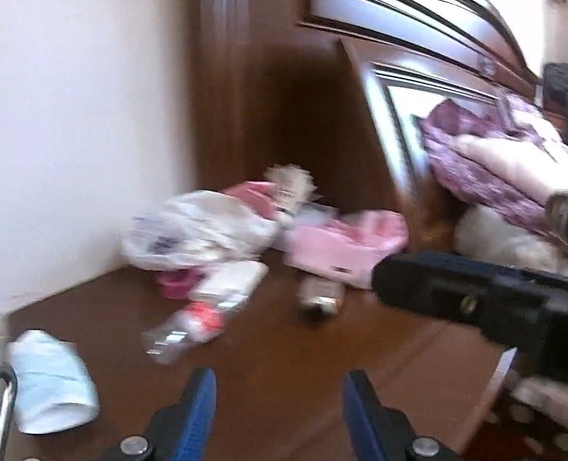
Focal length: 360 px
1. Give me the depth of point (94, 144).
Looks like 14.7 in.
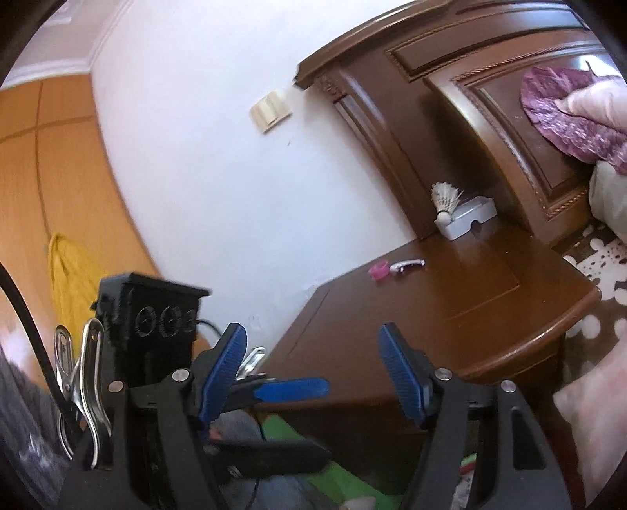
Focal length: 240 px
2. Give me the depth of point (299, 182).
Looks like 22.2 in.
